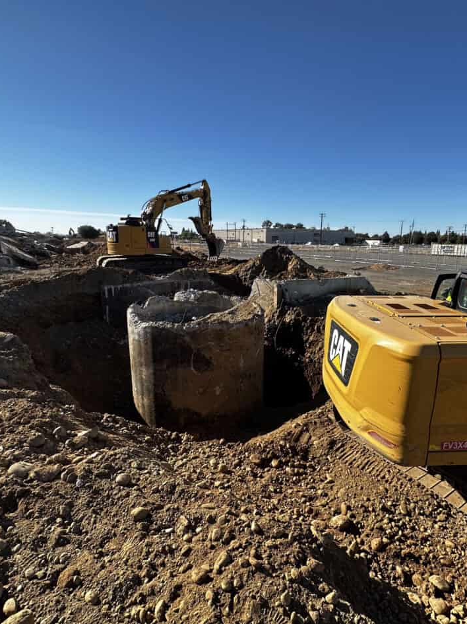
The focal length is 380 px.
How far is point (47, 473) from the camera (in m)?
2.68
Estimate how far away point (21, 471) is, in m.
2.67
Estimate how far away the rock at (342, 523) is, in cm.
330.9
